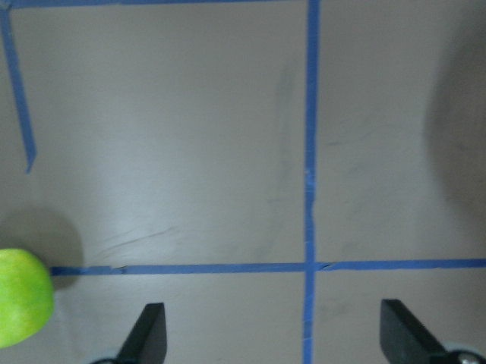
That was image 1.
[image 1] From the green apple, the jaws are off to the right as seen in the photo.
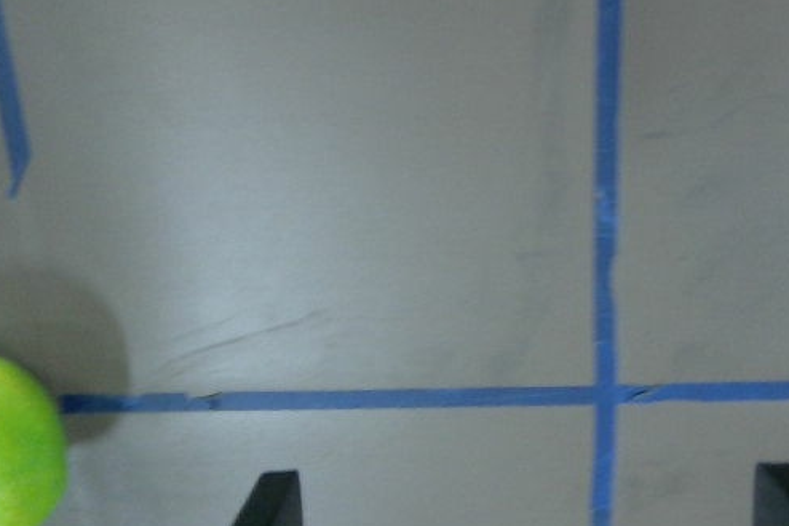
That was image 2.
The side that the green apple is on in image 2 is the left.
